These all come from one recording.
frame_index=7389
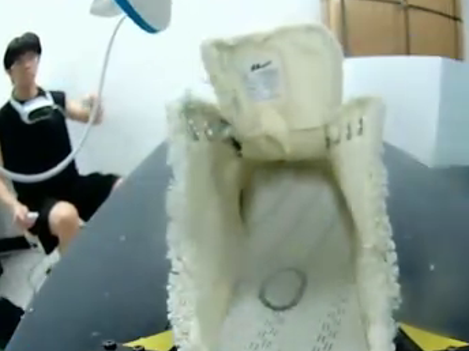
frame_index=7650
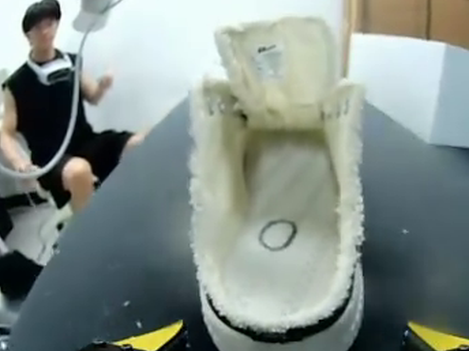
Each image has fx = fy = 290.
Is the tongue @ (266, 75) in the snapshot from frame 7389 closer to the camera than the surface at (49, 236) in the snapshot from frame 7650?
Yes
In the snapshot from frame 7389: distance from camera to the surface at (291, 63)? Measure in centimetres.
14.2 centimeters
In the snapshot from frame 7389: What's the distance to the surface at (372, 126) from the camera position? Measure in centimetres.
10.8 centimeters
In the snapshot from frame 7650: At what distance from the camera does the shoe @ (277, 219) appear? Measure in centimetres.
18.9 centimeters
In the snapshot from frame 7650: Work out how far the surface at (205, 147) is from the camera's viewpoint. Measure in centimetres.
14.3 centimeters
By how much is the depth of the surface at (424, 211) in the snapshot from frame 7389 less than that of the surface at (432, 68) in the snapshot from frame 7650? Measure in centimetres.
8.4 centimeters
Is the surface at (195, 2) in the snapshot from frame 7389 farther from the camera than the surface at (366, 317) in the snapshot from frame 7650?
Yes
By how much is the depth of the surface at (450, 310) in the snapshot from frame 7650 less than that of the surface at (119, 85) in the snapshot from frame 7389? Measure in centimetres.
136.7 centimeters
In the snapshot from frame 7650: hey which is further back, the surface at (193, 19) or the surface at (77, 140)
The surface at (193, 19)
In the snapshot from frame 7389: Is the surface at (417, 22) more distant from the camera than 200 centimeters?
No
